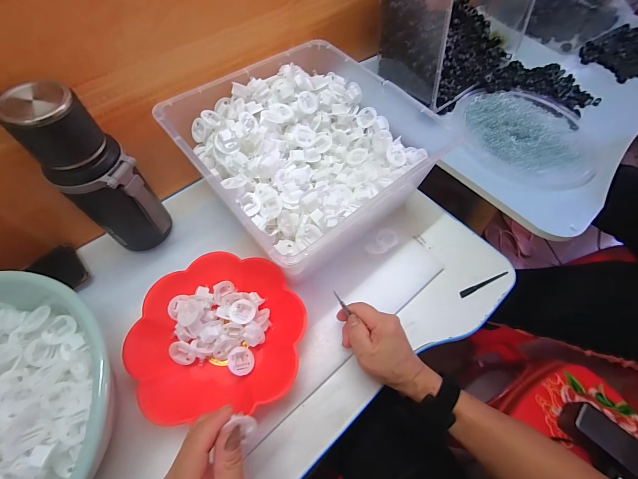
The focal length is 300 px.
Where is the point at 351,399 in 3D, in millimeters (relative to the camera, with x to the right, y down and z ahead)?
(40, 198, 373)

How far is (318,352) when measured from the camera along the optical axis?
1.289 feet

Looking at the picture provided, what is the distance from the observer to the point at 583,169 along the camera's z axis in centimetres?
48.2

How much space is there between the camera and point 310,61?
507mm

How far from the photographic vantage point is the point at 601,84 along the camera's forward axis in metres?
0.604

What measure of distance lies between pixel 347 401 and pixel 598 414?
1.543 feet

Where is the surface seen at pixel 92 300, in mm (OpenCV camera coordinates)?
(-317, 86, 423)

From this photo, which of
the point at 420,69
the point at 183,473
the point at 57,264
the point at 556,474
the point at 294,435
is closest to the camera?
the point at 183,473

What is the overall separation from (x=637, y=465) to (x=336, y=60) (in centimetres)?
82.2

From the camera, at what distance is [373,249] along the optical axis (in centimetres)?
45.1

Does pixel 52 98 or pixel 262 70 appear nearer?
pixel 52 98

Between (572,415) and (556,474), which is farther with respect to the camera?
(572,415)

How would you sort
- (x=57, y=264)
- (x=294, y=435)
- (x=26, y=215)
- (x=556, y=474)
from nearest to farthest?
1. (x=556, y=474)
2. (x=294, y=435)
3. (x=26, y=215)
4. (x=57, y=264)

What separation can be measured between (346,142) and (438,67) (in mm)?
180

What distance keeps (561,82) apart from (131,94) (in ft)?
2.498

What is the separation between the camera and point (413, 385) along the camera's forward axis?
33.5 centimetres

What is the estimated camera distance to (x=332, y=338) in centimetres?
39.9

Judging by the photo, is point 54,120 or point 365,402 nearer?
point 54,120

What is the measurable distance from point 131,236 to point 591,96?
0.842 metres

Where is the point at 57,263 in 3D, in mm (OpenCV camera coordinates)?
(-378, 35, 437)

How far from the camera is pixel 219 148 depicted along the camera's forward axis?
15.63 inches

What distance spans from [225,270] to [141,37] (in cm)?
28.8

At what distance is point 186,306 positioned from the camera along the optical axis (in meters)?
0.377
